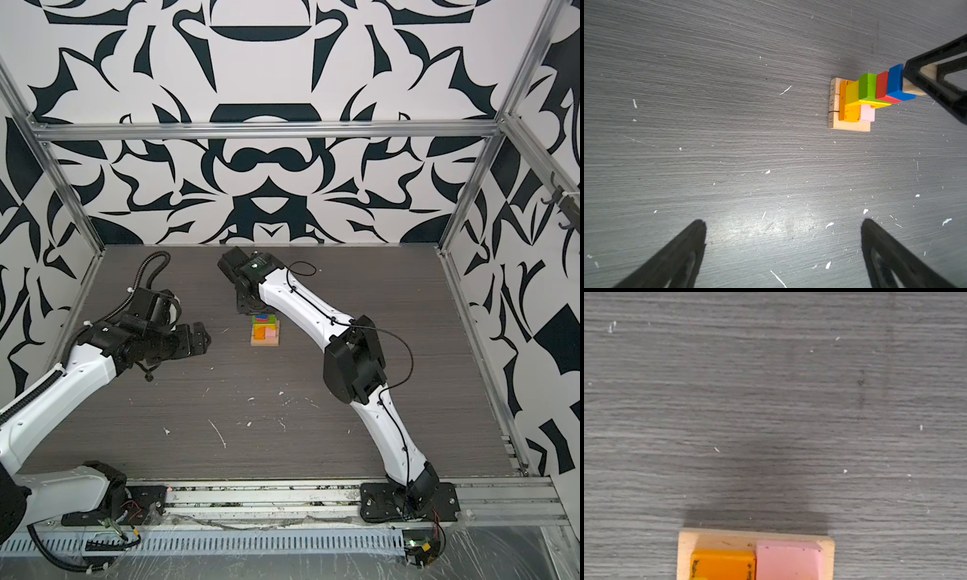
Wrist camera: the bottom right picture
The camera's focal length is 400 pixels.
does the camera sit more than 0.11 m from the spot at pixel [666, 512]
yes
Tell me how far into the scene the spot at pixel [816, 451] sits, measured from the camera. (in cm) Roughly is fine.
roughly 21 cm
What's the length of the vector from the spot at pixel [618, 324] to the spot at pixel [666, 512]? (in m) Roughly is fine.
roughly 0.09 m
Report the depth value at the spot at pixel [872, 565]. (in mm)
roughly 206 mm
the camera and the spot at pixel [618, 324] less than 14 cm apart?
no
